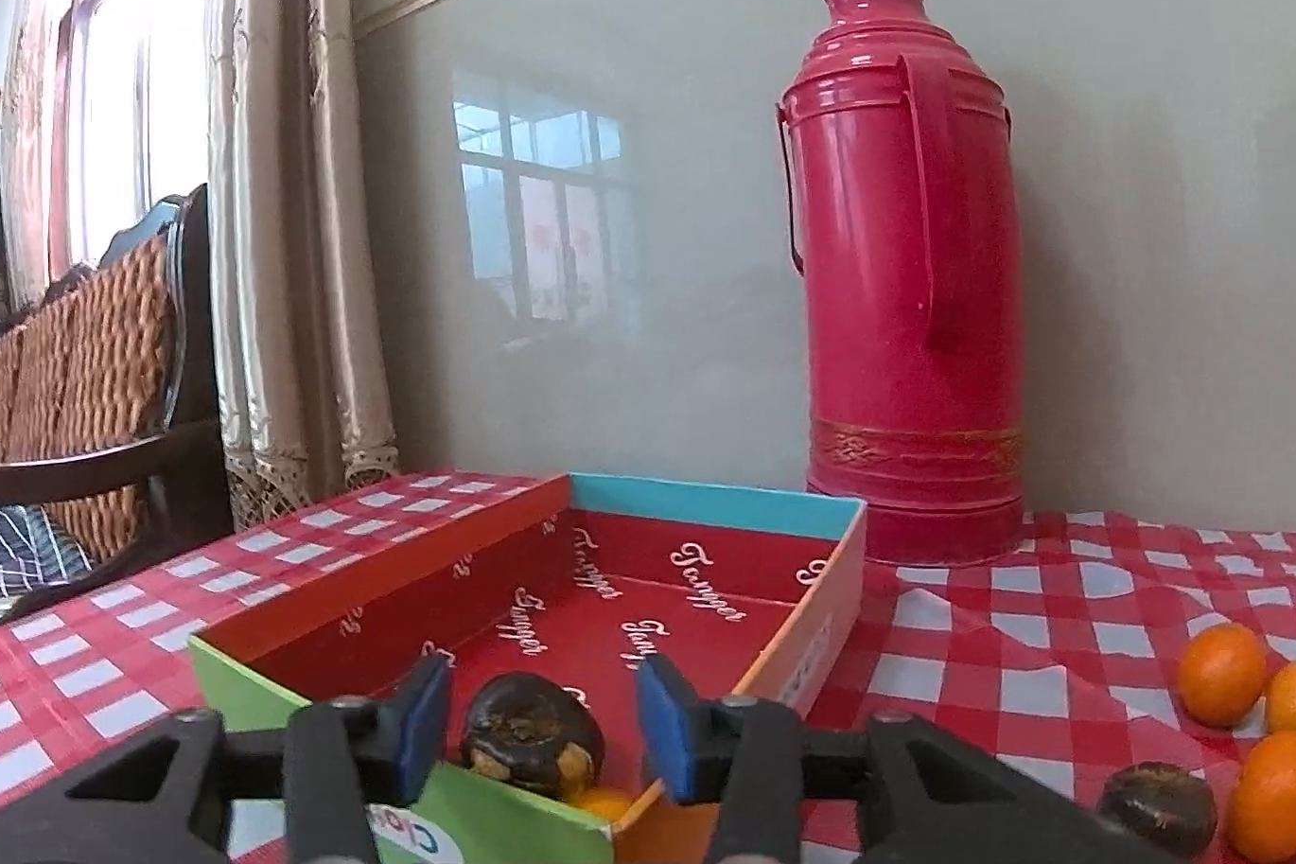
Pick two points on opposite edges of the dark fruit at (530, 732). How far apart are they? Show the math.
Actual size ≈ 4.5 cm
Edges: (467, 711), (603, 756)
Size in pixels = sqrt((603 - 467)^2 + (756 - 711)^2) = 143 px
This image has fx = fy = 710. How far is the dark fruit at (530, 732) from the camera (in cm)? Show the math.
Depth = focal length * actual size / size in pixels = 710 * 4.5 / 143 = 22.3 cm
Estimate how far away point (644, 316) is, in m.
0.591
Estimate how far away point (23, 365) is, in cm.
127.4
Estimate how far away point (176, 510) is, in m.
0.766
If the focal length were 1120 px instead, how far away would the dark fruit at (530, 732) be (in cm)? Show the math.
Depth = focal length * actual size / size in pixels = 1120 * 4.5 / 143 = 35.2 cm
